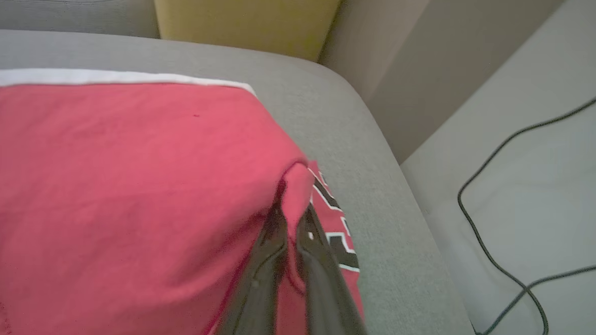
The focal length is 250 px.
Question: If I'm looking through this camera, how far away is the spot at (406,41)?
A) 182 mm
B) 366 mm
Answer: B)

Question: Distance of the spot at (406,41) relative to the spot at (524,205)?
A) 943 mm
B) 1671 mm
C) 300 mm
D) 532 mm
Answer: C)

Question: Estimate the camera's range to the spot at (486,26).
A) 714 mm
B) 363 mm
C) 184 mm
Answer: B)

Question: Compare the spot at (380,118) with the spot at (173,65): which one is closer to the camera?
A) the spot at (380,118)
B) the spot at (173,65)
Answer: B)

Question: Taking depth into account, what's the distance between the spot at (486,26) and the spot at (521,31)?
A) 100 mm
B) 69 mm
C) 212 mm
D) 146 mm
Answer: B)

Question: How far away does the spot at (521,31) sit from the point where this was shot?
A) 379 mm
B) 641 mm
Answer: A)

Question: Give the depth of the spot at (432,40) relative to the camera.
A) 366 mm
B) 575 mm
Answer: A)

